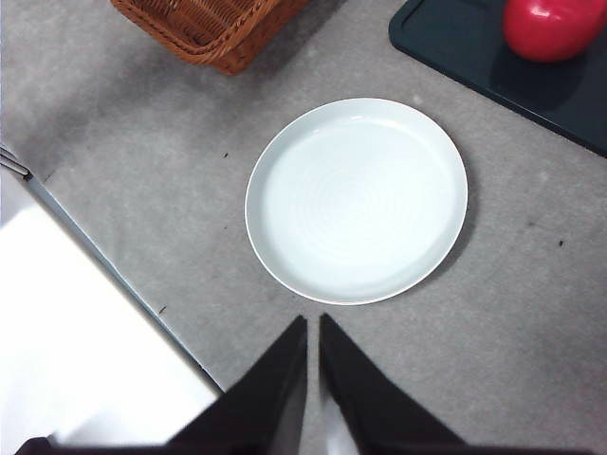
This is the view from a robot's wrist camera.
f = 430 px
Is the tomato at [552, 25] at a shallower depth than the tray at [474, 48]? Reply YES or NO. YES
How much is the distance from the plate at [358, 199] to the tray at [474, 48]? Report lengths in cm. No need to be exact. 17 cm
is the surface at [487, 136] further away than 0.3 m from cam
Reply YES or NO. YES
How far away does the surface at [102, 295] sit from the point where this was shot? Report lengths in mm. Roughly 407 mm from the viewpoint.
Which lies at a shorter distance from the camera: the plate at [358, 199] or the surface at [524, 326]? I'd say the surface at [524, 326].
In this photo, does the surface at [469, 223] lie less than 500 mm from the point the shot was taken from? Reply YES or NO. YES
